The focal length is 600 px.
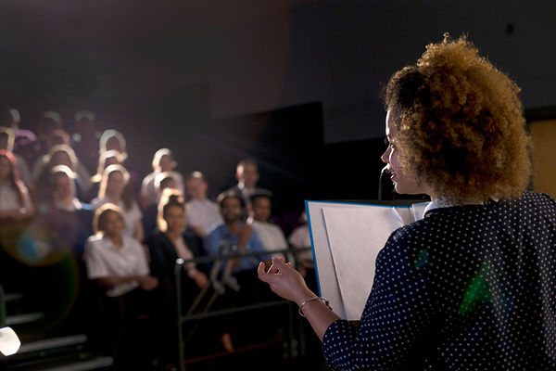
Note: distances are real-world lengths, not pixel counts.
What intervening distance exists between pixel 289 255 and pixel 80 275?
142cm

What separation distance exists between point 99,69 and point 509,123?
24.9 ft

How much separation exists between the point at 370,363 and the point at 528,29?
3604mm

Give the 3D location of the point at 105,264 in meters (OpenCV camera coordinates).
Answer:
(-1.09, 0.50, 3.78)

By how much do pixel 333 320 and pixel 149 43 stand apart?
7.31m

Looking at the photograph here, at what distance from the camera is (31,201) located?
4.26 metres

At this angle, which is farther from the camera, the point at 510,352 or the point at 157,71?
the point at 157,71

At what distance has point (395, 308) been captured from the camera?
3.23ft

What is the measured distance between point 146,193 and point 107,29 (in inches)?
134

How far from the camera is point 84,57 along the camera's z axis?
7926mm

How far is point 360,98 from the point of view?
5512 millimetres

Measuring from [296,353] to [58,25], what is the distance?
5320mm

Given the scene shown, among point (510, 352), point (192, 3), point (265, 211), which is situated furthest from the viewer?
point (192, 3)

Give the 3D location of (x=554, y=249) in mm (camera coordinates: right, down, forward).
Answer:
(501, 115, 1084)

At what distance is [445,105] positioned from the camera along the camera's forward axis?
1.02 m

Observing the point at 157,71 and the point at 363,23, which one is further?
the point at 157,71

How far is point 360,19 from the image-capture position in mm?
4965

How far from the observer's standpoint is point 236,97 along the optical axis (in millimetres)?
7379

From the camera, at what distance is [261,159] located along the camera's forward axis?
23.5ft

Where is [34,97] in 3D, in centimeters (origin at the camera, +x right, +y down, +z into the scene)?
(-303, -109, 745)

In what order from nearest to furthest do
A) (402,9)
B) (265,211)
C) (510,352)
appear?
(510,352), (402,9), (265,211)

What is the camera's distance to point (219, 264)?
4.20 m

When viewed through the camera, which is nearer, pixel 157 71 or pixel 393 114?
pixel 393 114
